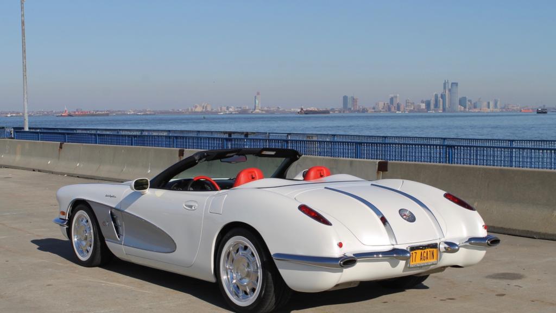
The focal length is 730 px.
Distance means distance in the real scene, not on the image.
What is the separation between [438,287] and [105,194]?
3405 mm

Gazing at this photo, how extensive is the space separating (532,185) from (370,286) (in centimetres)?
417

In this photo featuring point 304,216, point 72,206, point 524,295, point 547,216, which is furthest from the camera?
point 547,216

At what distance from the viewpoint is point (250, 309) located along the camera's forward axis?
570 centimetres

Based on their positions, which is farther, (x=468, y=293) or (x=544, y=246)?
(x=544, y=246)

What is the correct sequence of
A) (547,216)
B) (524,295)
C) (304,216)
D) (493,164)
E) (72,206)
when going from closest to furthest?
(304,216) < (524,295) < (72,206) < (547,216) < (493,164)

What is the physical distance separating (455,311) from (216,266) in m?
1.97

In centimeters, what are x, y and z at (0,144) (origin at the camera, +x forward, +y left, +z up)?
(2459, 932, 39)

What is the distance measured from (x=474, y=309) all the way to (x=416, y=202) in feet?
3.25

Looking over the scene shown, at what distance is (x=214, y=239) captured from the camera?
6016mm

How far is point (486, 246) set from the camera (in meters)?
6.03

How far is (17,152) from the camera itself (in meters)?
23.5

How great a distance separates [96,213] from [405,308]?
3301 millimetres

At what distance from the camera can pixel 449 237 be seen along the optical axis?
5.85 meters

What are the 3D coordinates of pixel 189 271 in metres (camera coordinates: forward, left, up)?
(6.31, 0.77, -0.99)

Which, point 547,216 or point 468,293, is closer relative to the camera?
point 468,293

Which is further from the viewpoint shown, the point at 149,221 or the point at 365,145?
the point at 365,145

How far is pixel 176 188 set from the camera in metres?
6.91

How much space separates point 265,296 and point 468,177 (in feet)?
19.9

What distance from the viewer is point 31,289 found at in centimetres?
670

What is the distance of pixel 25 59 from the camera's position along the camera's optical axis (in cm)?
2973

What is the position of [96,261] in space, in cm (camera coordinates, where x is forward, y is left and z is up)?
(761, 188, -109)

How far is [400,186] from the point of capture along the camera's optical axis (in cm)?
636
